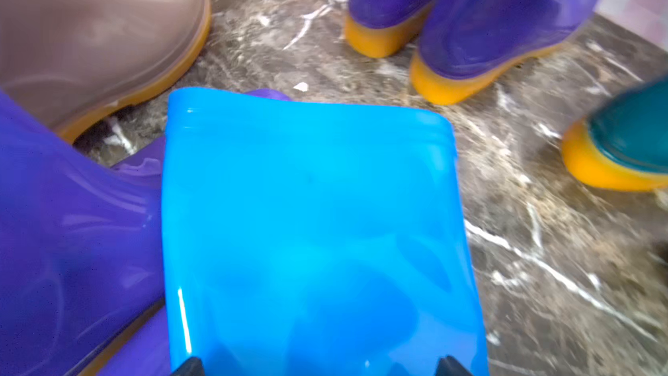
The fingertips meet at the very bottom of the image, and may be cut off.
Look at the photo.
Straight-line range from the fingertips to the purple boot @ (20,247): 100 mm.
